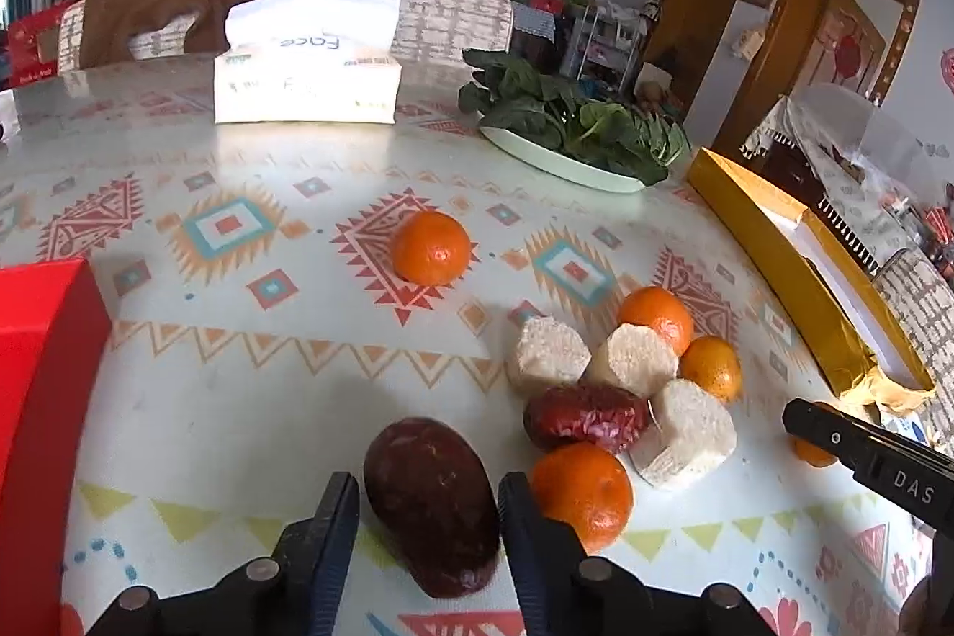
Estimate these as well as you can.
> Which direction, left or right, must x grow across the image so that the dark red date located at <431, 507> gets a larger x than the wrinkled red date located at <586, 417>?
Left
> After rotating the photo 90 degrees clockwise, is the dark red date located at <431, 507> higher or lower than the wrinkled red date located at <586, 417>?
Higher
